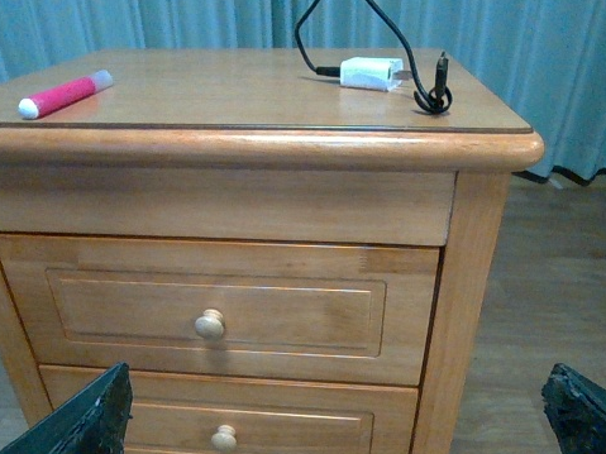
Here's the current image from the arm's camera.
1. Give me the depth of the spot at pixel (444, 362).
Approximately 429 millimeters
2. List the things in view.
Wooden cabinet, drawers, knobs, pink tube, white device, black cable, blue curtain, gripper tips
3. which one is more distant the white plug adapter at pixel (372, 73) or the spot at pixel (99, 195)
The white plug adapter at pixel (372, 73)
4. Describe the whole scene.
A wooden cabinet with round-knobbed drawers stands in front of a blue curtain. On its top are a pink tube with a pale end, a white block-shaped device and a black cable that loops up out of view. Two dark, textured gripper tips show at the lower corners.
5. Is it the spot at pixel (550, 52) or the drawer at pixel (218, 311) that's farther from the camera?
The spot at pixel (550, 52)
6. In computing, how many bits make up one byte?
A byte is normally made up of eight bits.
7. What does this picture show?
It shows a wooden cabinet with drawers and a few small items on top, including a pink tube and a white device with a black cable.
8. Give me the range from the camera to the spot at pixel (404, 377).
Approximately 442 millimeters
